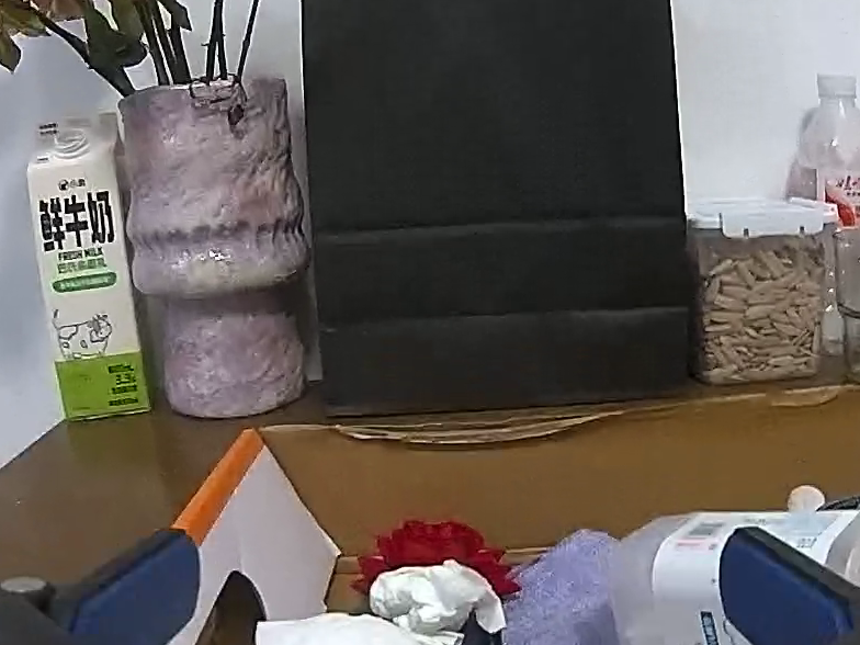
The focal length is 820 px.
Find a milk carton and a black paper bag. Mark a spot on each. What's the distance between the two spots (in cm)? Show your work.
Milk carton: pixel (74, 180), depth ≈ 56.8 cm
Black paper bag: pixel (488, 91), depth ≈ 53.8 cm
Gap in the image plane ≈ 31.7 cm
Depth gap = 56.8 - 53.8 = 3.0 cm
Distance = sqrt(gap in the image plane^2 + depth gap^2) = sqrt(31.7^2 + 3.0^2) = 31.8 cm
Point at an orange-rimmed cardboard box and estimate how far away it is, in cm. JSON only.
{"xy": [287, 511], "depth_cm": 33.3}
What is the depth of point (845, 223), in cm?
59.5
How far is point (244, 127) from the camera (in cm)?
54.3
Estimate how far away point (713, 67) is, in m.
0.631
